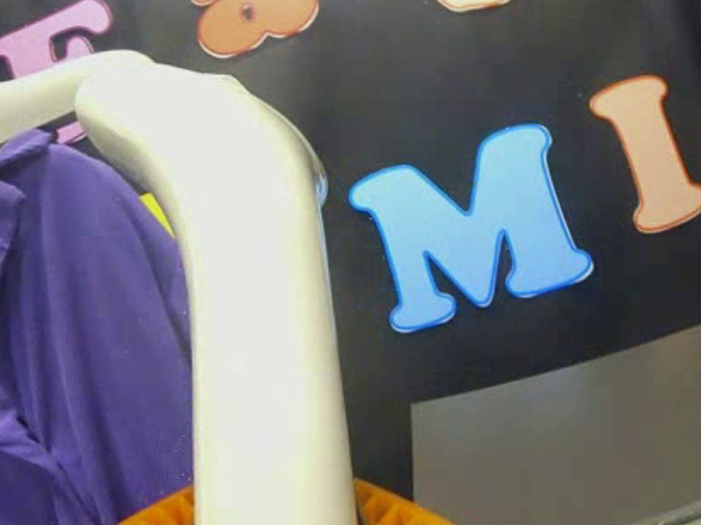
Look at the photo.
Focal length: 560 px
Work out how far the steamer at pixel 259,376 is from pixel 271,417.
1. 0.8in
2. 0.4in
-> 2. 0.4in
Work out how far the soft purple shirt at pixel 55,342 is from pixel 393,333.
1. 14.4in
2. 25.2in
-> 2. 25.2in
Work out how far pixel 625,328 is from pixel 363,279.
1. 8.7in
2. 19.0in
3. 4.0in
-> 2. 19.0in
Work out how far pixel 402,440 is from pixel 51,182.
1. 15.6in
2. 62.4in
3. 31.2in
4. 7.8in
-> 3. 31.2in
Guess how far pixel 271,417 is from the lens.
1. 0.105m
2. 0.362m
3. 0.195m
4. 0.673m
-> 1. 0.105m
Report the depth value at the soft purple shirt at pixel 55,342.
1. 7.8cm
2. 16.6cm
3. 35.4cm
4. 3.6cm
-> 3. 35.4cm
